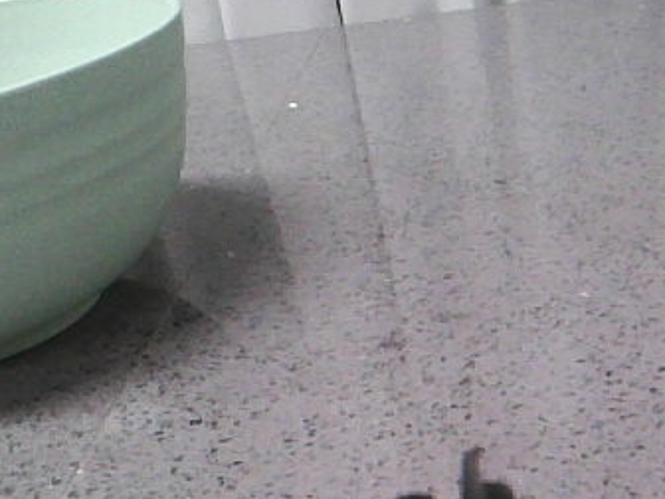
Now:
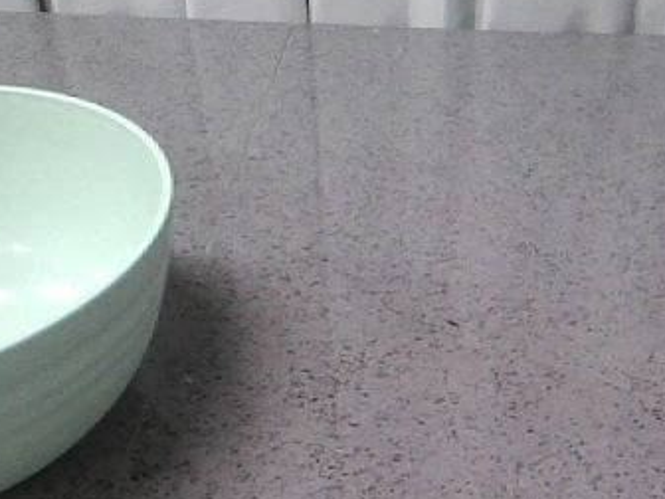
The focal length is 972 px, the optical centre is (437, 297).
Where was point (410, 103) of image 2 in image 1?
[444, 55]
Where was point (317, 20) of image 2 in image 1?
[349, 19]
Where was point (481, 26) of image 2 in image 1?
[510, 0]
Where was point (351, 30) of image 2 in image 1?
[382, 22]
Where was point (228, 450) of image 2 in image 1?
[271, 294]
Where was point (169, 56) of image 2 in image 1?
[209, 64]
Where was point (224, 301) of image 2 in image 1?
[264, 200]
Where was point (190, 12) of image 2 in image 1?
[228, 29]
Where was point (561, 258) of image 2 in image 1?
[608, 125]
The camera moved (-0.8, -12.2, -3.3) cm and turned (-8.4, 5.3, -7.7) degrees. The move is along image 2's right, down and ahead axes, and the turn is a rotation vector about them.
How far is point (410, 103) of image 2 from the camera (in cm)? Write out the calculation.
In image 1: (444, 55)
Lens distortion: small
Without the rotation = (444, 55) rotated by (8.4, -5.3, 7.7) degrees = (396, -106)
Shift in y = -106 − 103 = -209 px
Pixels from centre = -106 − 297 = -403 px
Depth = (focal length × move down − pixels from centre × move ahead) ÷ shift = (972 × (-12.2) − (-403) × (-3.3)) ÷ (-209) = (-11858.4 − 1329.9) ÷ (-209) = -13188.3 ÷ (-209) = 63.1 cm
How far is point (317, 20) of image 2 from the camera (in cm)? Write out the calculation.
In image 1: (349, 19)
Lens distortion: small
Without the rotation = (349, 19) rotated by (8.4, -5.3, 7.7) degrees = (301, -164)
Shift in y = -164 − 20 = -184 px
Pixels from centre = -164 − 297 = -461 px
Depth = (focal length × move down − pixels from centre × move ahead) ÷ shift = (972 × (-12.2) − (-461) × (-3.3)) ÷ (-184) = (-11858.4 − 1521.3) ÷ (-184) = -13379.7 ÷ (-184) = 72.7 cm
